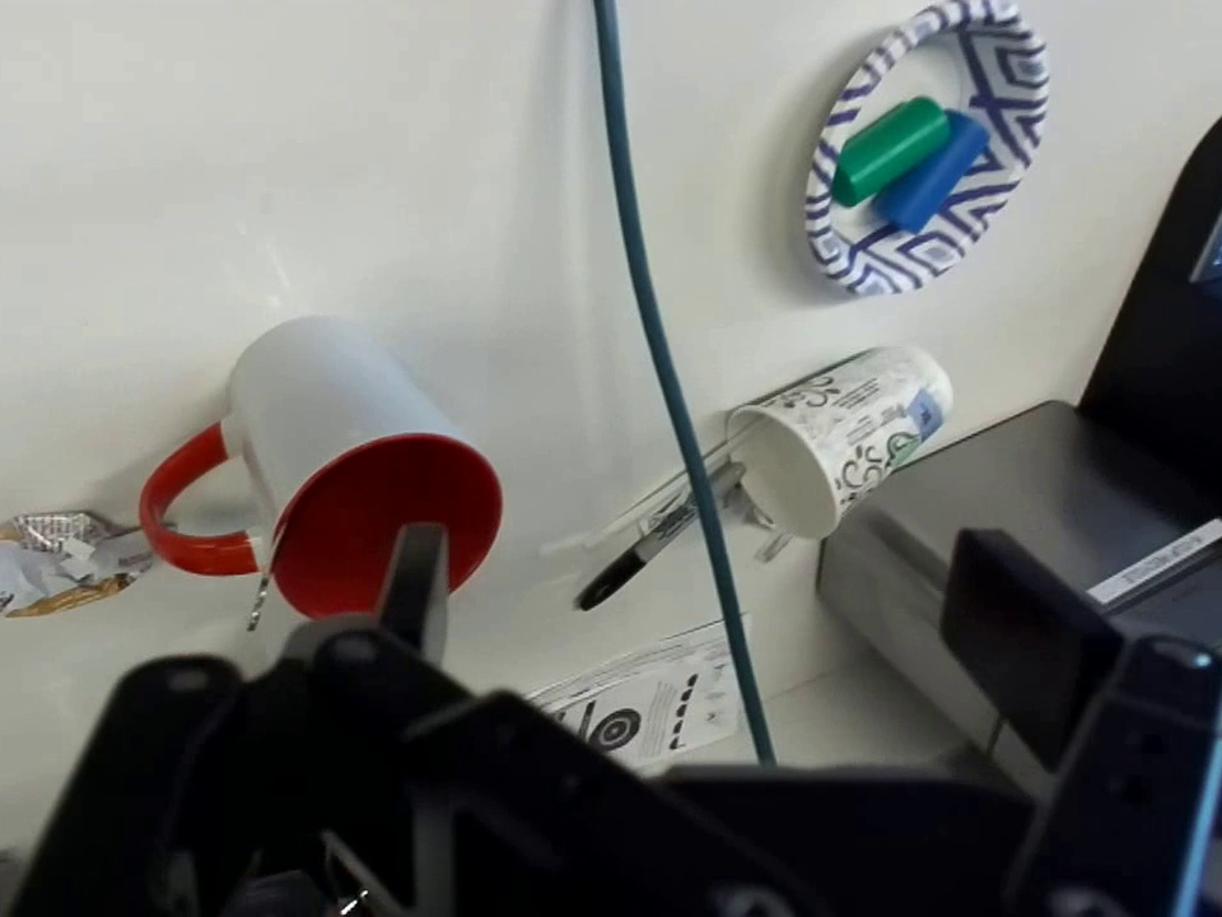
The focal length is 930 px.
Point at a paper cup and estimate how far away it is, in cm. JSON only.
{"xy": [835, 431], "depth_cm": 51.9}
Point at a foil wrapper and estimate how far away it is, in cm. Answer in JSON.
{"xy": [49, 562], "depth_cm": 38.8}
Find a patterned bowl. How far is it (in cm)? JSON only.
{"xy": [881, 259], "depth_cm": 51.1}
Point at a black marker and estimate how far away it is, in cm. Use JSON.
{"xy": [620, 571], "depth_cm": 58.6}
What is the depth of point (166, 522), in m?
0.43
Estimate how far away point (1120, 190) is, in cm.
60.7
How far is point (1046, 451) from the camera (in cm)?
67.9
